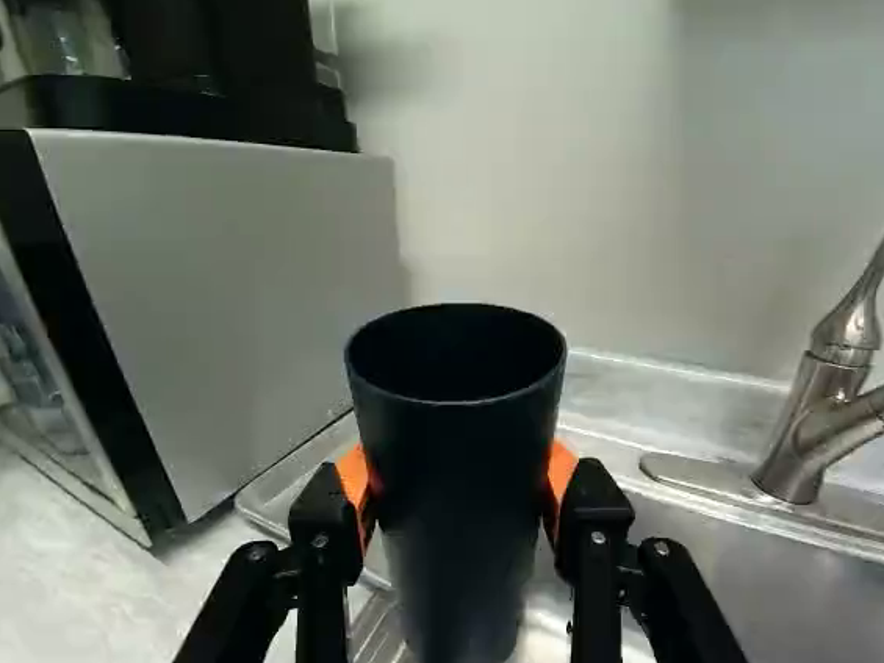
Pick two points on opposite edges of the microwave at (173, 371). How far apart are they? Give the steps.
Physical span ≈ 29.6 cm
Endpoints: (173, 136), (173, 529)
Span in the image = 529 − 136 = 393 px
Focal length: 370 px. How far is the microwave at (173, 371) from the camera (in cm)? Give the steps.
Distance = focal length × physical span / span in the image = 370 × 29.6 / 393 = 27.9 cm
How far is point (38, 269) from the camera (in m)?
0.205
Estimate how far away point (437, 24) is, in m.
0.439
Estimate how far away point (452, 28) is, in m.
0.434
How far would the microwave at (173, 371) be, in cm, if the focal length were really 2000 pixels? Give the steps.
Distance = focal length × physical span / span in the image = 2000 × 29.6 / 393 = 150.6 cm
